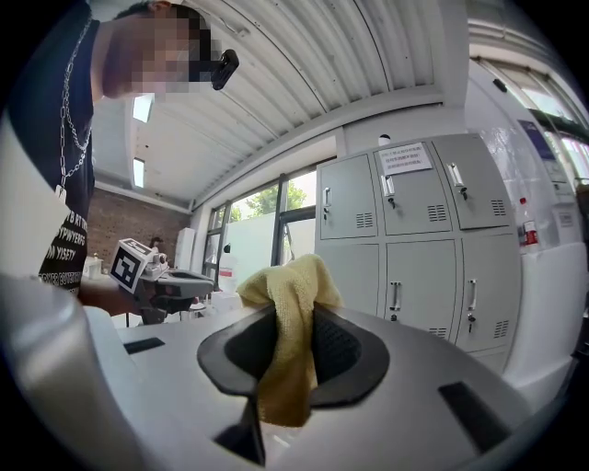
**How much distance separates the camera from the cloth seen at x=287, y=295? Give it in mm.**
95 millimeters

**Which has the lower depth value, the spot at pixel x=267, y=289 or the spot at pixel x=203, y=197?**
The spot at pixel x=267, y=289

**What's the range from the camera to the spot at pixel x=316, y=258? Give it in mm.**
114 millimeters

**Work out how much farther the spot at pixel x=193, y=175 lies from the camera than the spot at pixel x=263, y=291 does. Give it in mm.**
2386 millimeters

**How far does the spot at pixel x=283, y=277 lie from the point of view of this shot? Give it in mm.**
99 millimeters

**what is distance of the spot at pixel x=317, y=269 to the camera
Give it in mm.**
113 millimeters

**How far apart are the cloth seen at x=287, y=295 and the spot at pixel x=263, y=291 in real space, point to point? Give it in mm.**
22 millimeters

